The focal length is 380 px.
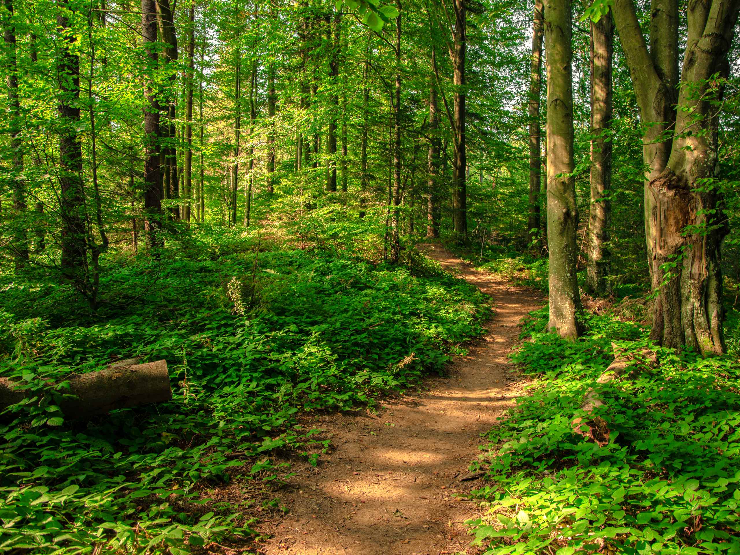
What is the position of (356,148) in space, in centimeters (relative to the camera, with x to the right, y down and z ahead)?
(-70, -657, 1934)

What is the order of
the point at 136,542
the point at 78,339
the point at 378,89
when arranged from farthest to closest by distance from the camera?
the point at 378,89 > the point at 78,339 > the point at 136,542

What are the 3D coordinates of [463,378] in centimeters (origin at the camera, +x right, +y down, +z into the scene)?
(155, 168, 633)

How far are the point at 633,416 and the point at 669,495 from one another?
66.0 inches

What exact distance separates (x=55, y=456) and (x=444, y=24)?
1792 centimetres

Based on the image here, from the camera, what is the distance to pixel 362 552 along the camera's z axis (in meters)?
2.72

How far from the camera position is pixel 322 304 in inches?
297

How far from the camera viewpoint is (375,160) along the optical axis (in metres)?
11.4

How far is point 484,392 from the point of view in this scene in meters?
5.79

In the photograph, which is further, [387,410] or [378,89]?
[378,89]

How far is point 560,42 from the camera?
258 inches

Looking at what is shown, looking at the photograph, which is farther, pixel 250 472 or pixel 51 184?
pixel 51 184

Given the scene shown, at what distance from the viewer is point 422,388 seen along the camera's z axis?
19.5 ft

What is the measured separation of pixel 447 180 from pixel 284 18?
334 inches

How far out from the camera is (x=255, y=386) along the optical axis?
4.76 metres

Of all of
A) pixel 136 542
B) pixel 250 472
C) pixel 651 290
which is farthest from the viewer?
pixel 651 290

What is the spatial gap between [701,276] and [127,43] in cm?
1763

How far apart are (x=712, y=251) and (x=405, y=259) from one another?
23.5 ft

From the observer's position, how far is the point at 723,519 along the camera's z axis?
2.13 m

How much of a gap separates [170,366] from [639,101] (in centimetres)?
795

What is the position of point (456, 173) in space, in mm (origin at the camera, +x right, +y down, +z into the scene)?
(3671, -4433, 16203)

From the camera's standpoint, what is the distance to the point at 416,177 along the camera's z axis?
1115cm

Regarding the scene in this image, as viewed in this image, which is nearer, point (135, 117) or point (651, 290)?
point (651, 290)
